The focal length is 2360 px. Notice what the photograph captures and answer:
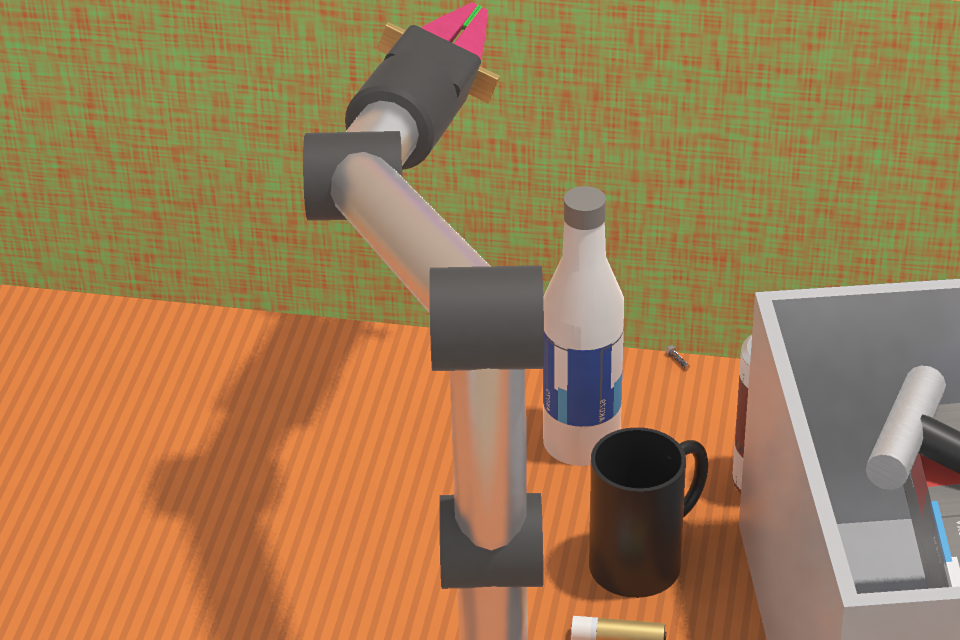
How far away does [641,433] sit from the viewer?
5.529 feet

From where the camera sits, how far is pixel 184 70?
7.327 ft

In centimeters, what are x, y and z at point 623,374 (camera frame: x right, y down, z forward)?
(11.5, 4.4, 189.3)

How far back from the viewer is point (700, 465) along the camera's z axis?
1714mm

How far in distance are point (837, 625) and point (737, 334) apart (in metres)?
0.920

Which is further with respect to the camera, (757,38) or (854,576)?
(757,38)

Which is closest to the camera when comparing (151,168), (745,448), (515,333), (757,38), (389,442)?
(515,333)

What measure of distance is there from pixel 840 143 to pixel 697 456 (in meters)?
0.545

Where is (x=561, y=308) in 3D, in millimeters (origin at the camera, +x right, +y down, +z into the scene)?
(60, -8, 1725)

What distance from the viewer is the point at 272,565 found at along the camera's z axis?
5.681ft

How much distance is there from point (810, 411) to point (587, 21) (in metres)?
0.570

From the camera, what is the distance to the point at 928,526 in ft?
5.091

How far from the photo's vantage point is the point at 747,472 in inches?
66.95

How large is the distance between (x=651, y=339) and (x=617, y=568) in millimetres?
673

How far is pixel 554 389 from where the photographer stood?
1774 mm

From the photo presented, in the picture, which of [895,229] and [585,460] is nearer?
[585,460]

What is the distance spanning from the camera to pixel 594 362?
5.728 ft

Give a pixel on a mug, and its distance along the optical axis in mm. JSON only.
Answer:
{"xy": [640, 517], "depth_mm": 1649}

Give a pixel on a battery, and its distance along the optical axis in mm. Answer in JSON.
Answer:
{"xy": [615, 629], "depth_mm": 1652}
